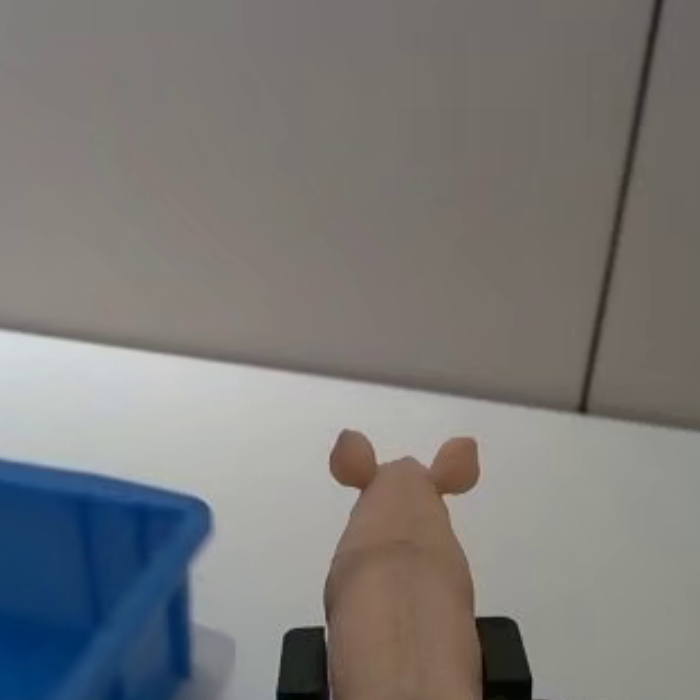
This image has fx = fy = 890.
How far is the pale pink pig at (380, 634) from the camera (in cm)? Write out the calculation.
True size ≈ 2.6 cm
Opposite edges: (328, 634), (474, 634)
Size in pixels = 474 - 328 = 146 px
Depth = focal length · true size / size in pixels = 890 · 2.6 / 146 = 15.8 cm
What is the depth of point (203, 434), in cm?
51.0
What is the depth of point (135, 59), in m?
0.516
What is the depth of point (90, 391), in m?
0.543
